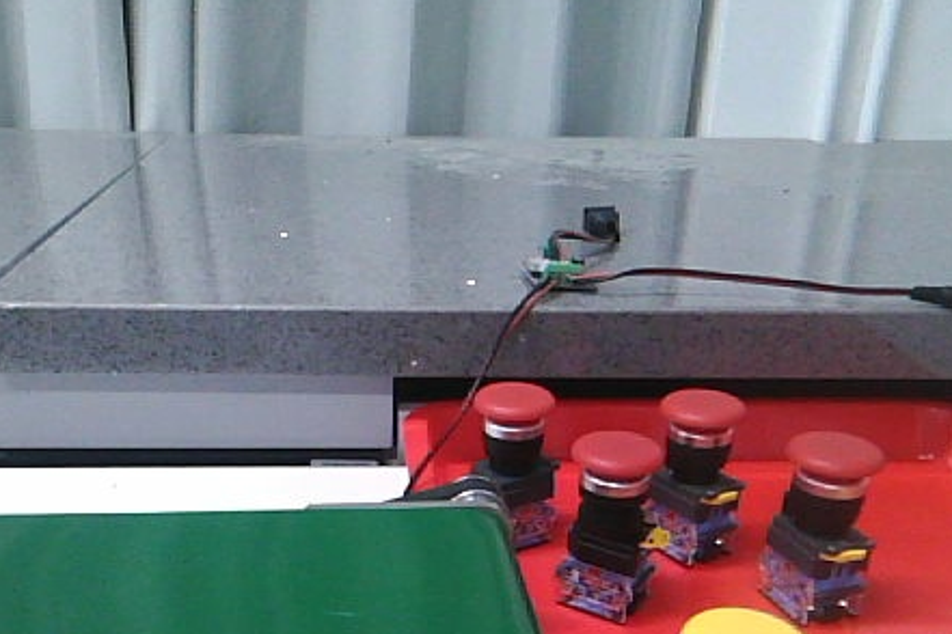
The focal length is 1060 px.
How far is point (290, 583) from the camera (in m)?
0.361
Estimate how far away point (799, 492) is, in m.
0.441
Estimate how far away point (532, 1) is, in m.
1.140
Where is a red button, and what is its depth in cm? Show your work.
Position in the image: (506, 402)
Opposite edges: (473, 403), (553, 403)
Size in the image = 553 - 473 = 80 px
Actual size ≈ 3.6 cm
Distance from the camera = focal length · actual size / size in the image = 1060 · 3.6 / 80 = 47.7 cm
